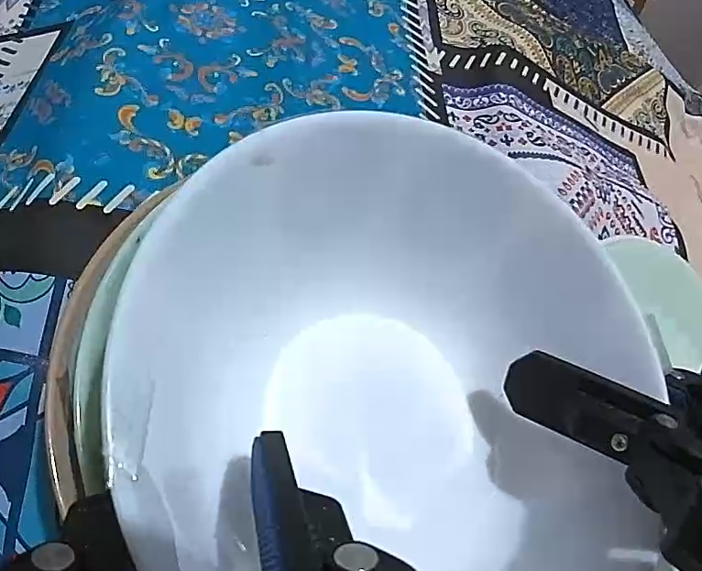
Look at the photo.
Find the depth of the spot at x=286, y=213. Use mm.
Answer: 133 mm
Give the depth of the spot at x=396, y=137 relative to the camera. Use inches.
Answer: 5.6 in
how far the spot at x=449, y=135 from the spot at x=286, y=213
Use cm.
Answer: 5.1 cm
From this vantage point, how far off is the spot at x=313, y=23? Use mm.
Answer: 291 mm
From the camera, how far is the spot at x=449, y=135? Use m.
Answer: 0.148 m
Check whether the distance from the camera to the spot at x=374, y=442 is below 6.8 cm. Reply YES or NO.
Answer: NO
